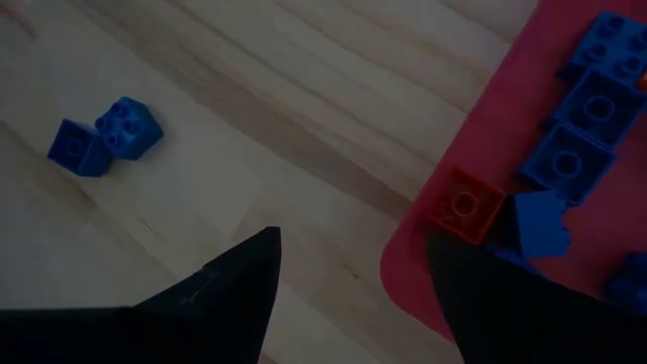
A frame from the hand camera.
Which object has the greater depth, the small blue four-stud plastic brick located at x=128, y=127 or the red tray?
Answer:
The small blue four-stud plastic brick.
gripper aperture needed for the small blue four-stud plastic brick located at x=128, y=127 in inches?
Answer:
Approximately 1.4in.
